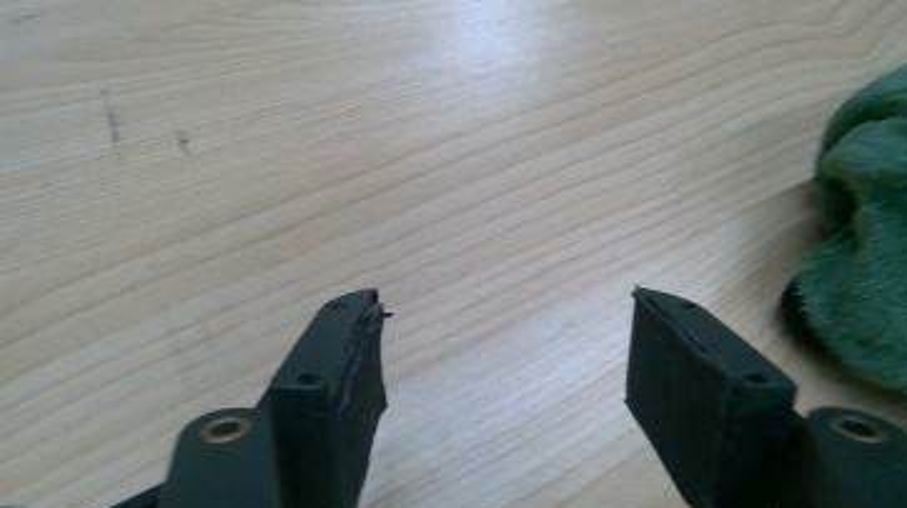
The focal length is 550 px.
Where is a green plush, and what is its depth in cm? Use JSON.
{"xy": [890, 271], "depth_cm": 14.1}
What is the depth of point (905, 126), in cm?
14.4
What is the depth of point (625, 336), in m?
0.165
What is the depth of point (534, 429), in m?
0.149
